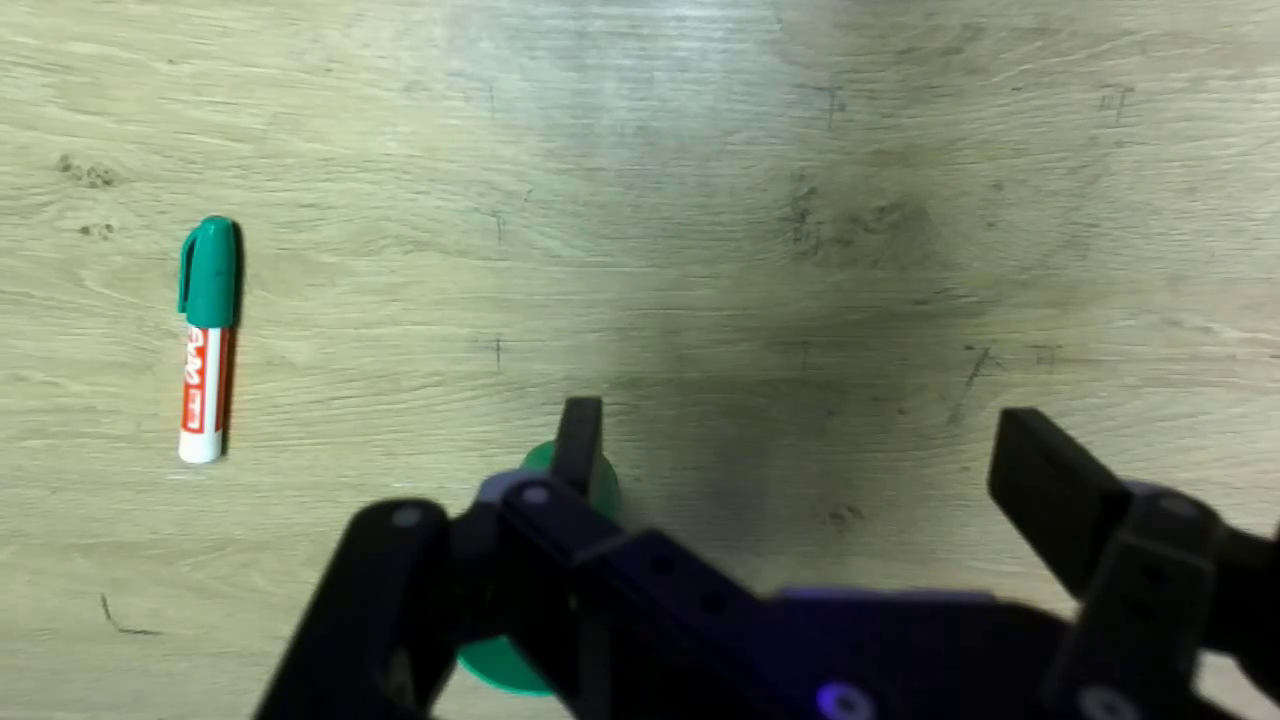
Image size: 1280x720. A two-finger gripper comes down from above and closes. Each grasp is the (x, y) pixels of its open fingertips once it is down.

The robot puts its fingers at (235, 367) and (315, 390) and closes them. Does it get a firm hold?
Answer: No

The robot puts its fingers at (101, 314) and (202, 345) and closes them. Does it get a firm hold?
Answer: No

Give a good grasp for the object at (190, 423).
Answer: [[176, 338], [253, 358]]

